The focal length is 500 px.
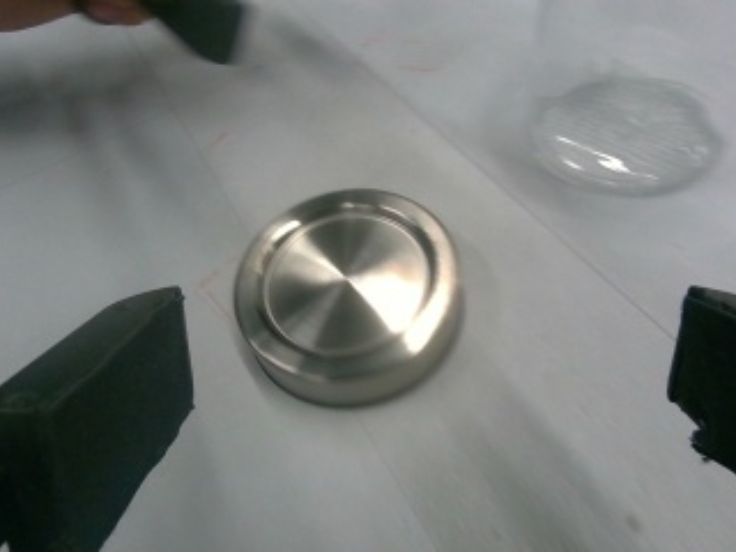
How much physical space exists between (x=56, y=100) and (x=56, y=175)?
65 mm

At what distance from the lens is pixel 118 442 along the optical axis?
68 millimetres

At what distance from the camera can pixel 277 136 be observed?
23.0cm

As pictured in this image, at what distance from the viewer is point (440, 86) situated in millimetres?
233

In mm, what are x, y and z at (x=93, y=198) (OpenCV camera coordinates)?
(-122, -34, 225)

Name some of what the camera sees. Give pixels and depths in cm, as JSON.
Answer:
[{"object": "lid", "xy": [350, 293], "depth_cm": 15.5}, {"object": "jar", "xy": [626, 132], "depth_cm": 19.8}]

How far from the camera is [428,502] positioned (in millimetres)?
135

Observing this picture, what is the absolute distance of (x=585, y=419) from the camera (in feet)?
0.460

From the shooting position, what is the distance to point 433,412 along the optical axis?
0.148 m

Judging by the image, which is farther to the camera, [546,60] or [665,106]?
[546,60]

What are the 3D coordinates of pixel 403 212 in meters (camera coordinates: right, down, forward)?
(0.012, -0.021, 0.168)

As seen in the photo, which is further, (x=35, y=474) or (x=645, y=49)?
(x=645, y=49)

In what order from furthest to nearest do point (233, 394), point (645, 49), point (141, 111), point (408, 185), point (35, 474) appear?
point (141, 111), point (645, 49), point (408, 185), point (233, 394), point (35, 474)

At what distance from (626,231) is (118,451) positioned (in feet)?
0.549

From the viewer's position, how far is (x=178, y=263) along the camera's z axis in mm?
196

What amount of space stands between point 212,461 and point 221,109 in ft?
0.560

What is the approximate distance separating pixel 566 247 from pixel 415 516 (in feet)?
0.334

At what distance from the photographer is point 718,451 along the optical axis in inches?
2.96
